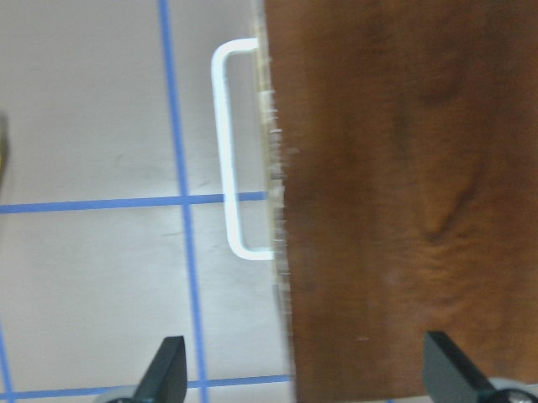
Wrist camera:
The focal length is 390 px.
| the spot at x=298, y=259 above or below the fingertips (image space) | above |
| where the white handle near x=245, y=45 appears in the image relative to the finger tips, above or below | above |
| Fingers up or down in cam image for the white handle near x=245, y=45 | up |
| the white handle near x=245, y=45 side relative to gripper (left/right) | left |
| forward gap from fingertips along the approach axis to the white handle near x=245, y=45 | 27.2 centimetres |
